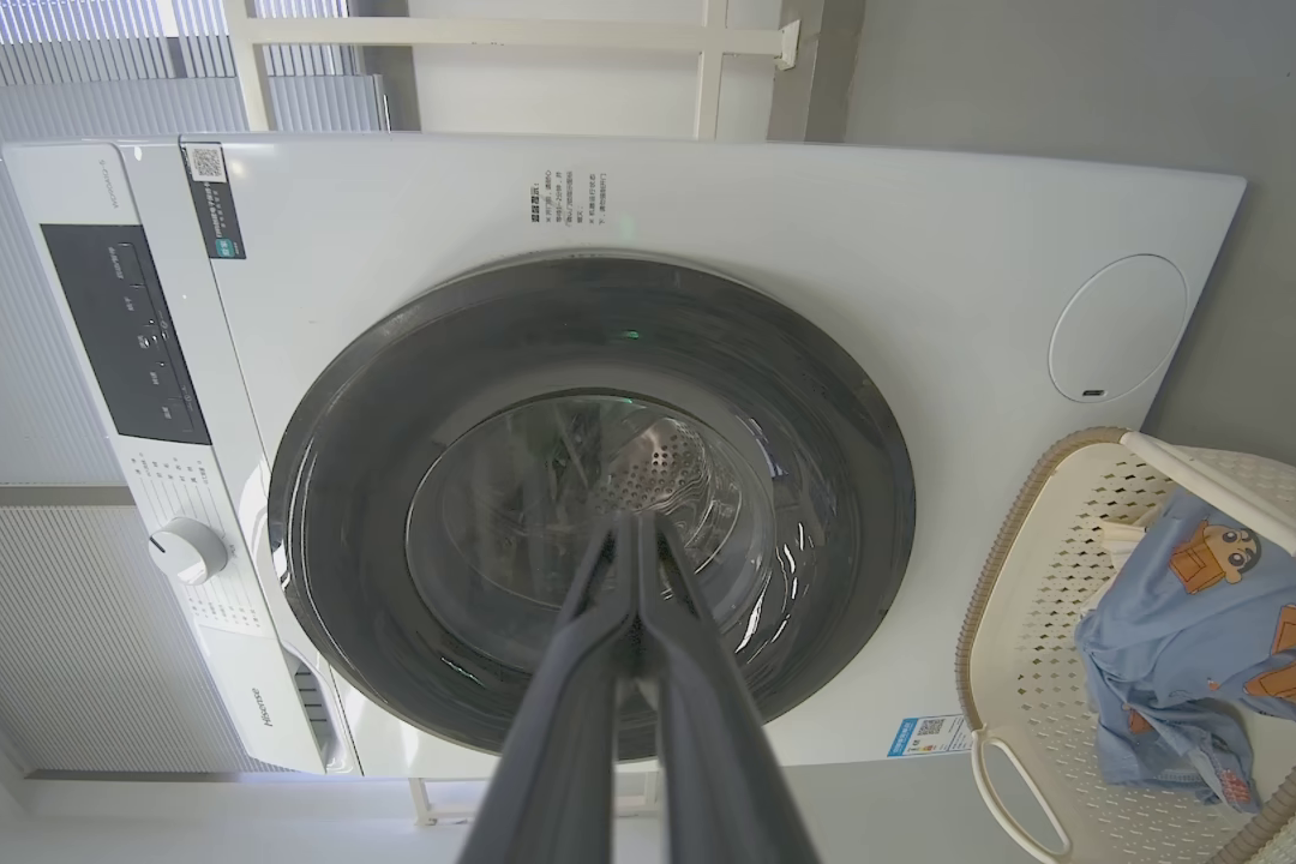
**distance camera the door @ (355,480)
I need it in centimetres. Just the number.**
39.5

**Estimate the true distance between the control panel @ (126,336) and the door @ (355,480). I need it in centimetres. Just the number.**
18.0

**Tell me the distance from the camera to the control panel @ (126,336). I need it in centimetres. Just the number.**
38.5

